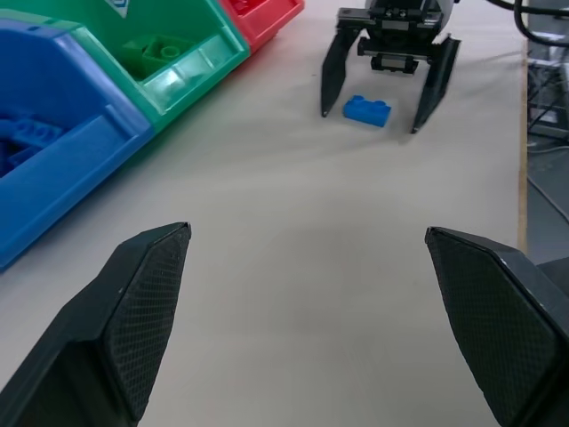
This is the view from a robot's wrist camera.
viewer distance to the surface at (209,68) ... 24.0 cm.
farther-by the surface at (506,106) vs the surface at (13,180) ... 12.4 cm.
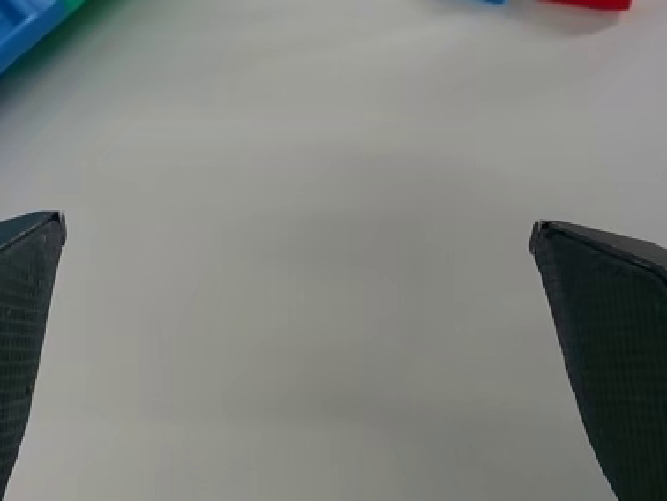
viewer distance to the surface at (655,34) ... 25.6 cm.
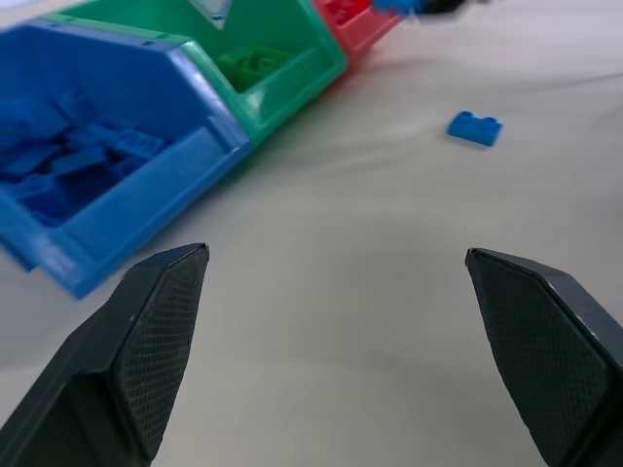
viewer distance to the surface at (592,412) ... 5.8 cm.
